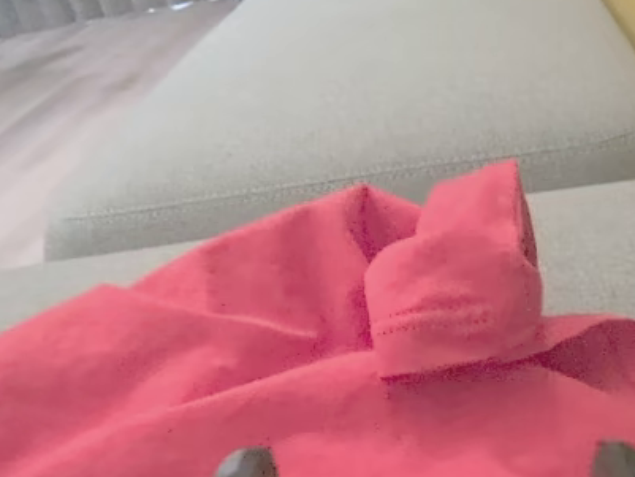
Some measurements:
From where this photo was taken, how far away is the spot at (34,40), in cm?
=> 397.1 centimetres.
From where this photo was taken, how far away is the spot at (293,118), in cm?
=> 72.0 centimetres.
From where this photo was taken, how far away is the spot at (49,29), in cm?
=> 413.4 centimetres.
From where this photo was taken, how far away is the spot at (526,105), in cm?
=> 65.4 centimetres.
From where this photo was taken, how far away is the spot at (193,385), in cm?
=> 23.7 centimetres.
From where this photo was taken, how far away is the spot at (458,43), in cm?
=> 81.8 centimetres.
